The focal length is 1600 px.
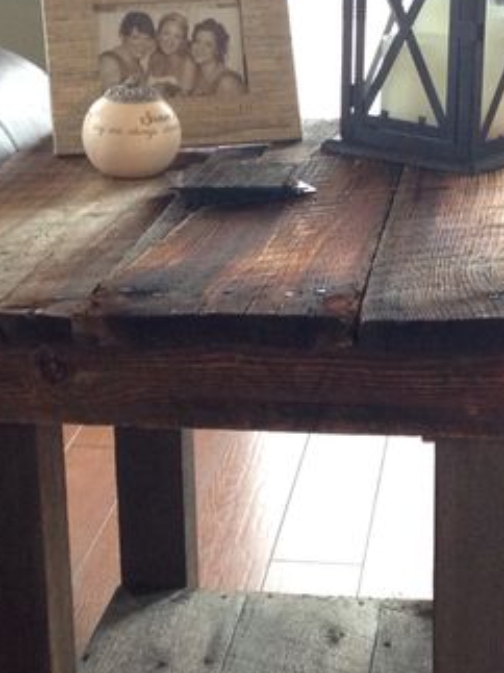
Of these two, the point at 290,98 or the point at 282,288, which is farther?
the point at 290,98

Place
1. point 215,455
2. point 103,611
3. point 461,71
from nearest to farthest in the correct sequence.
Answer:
point 461,71 < point 103,611 < point 215,455

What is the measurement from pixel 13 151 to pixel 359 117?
424 mm

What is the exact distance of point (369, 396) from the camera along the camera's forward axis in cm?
118

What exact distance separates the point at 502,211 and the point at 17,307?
447mm

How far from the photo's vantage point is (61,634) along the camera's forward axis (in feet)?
4.56

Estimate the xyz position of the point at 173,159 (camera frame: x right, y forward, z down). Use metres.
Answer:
(-0.08, 1.60, -0.18)

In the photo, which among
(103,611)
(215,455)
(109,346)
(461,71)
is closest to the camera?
(109,346)

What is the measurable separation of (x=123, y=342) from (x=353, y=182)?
16.0 inches

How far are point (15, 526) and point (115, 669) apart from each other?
1.41 feet

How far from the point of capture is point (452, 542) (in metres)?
1.24

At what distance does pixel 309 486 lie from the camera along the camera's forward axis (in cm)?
247

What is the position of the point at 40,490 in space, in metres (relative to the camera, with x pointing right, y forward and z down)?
(-0.18, 1.33, 0.13)

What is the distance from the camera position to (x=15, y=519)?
4.38 ft

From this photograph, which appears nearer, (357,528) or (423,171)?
(423,171)

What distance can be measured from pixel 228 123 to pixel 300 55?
176cm

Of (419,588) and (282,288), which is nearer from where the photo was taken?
(282,288)

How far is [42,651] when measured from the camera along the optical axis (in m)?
1.37

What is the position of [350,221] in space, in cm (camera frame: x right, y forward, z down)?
(9, 138, -10)

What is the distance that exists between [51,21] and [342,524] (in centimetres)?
98

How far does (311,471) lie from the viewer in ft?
8.26

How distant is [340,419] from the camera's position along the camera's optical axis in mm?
1198

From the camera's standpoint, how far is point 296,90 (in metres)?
1.70
